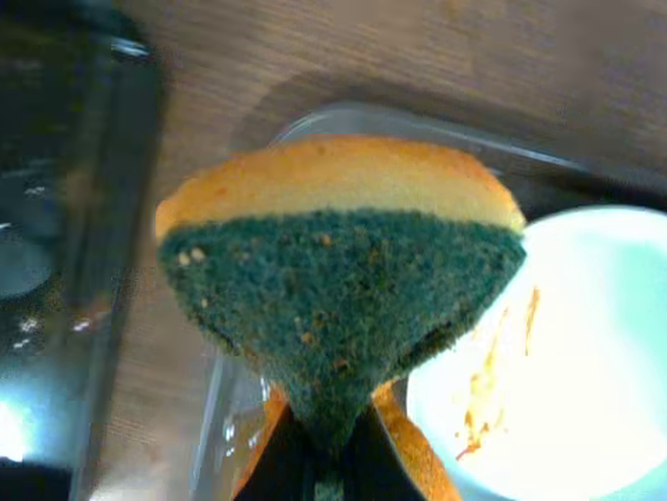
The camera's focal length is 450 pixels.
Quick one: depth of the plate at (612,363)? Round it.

24 centimetres

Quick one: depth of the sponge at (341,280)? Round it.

7 centimetres

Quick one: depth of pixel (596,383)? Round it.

24 centimetres

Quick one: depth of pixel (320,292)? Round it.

7 centimetres

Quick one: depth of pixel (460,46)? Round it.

22 centimetres

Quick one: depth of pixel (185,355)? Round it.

25 centimetres

